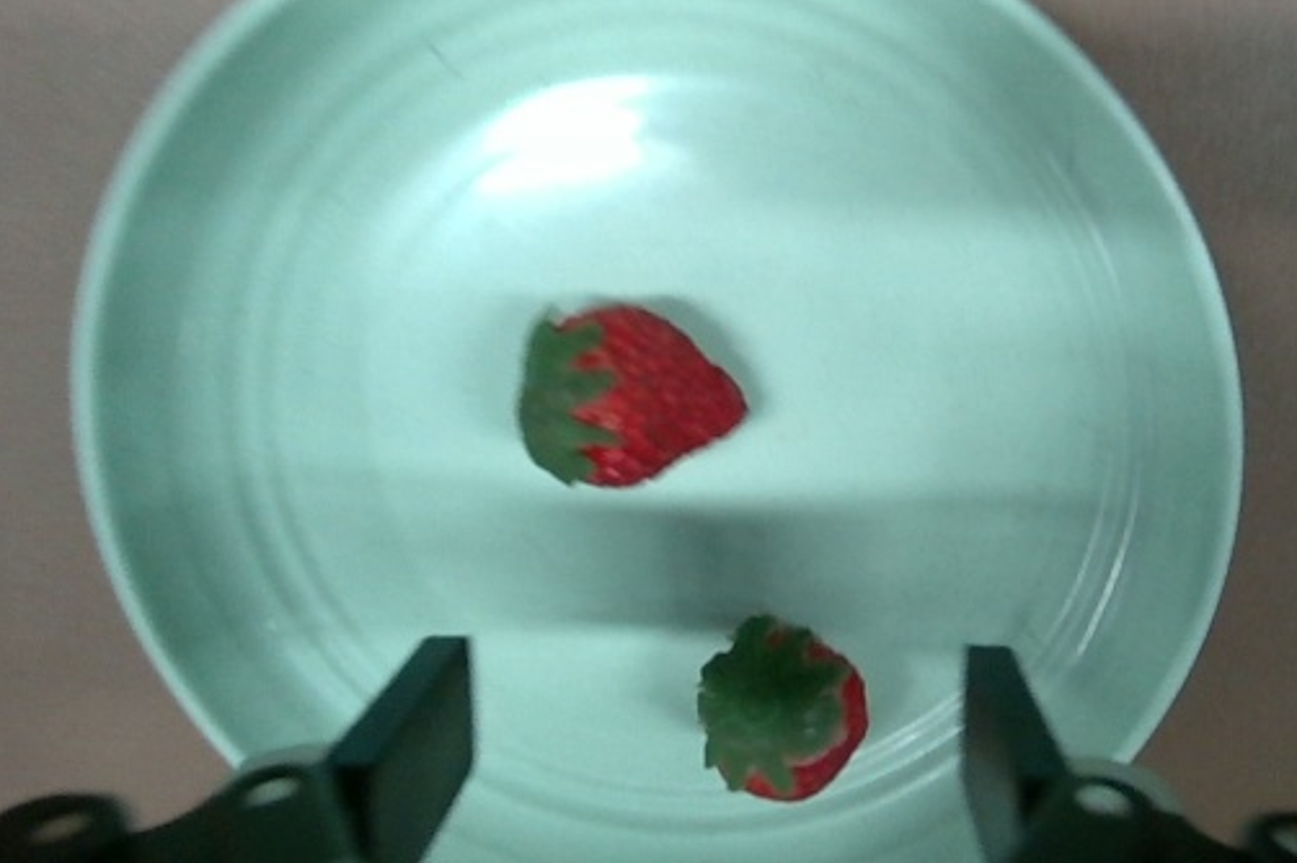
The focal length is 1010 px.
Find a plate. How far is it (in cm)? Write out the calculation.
Position in the image: (257, 171)
Opposite edges: (73, 401), (1238, 401)
Size in pixels = 1238 − 73 = 1165 px
True size ≈ 19.7 cm
Depth = focal length × true size / size in pixels = 1010 × 19.7 / 1165 = 17.1 cm
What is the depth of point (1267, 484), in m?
0.190
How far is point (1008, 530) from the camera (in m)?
0.186
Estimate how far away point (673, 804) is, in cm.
20.4
